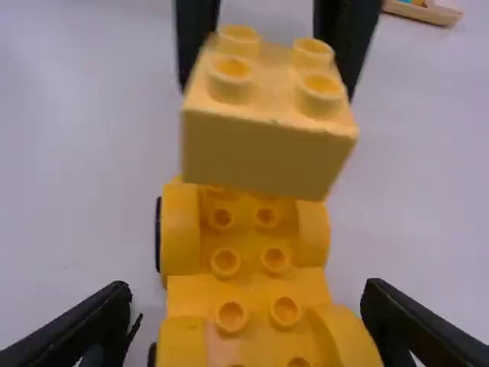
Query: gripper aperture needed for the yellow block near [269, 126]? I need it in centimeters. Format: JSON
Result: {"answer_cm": 3.1}
